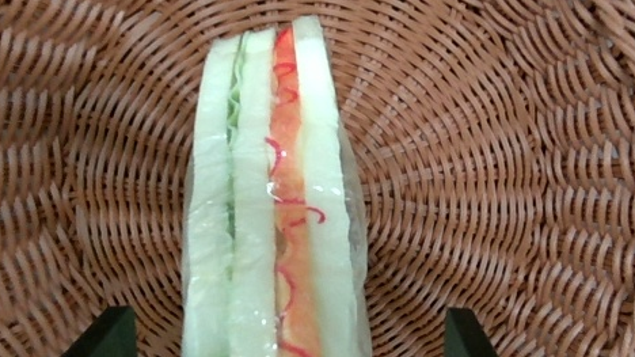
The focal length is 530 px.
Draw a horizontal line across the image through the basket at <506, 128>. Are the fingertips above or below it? below
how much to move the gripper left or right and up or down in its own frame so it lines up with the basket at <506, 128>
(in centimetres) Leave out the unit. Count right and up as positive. [9.0, 4.9]
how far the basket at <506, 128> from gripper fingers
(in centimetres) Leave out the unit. 13.1
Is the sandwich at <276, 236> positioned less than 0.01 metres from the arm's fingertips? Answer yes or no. no
